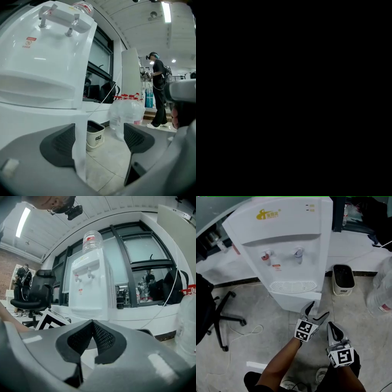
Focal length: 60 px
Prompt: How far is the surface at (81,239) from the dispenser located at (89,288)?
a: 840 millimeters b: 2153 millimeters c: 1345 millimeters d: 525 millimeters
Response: b

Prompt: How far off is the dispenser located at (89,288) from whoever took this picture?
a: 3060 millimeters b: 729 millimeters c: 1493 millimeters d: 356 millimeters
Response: d

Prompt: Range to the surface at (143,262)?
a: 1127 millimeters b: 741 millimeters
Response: b

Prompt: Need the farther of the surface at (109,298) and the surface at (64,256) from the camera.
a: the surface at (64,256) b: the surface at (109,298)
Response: a

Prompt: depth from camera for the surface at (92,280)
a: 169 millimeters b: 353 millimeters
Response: b

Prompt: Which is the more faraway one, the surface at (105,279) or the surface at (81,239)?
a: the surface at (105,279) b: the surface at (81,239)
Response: b

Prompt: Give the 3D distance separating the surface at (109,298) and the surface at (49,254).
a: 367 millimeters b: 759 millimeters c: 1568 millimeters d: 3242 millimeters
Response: d

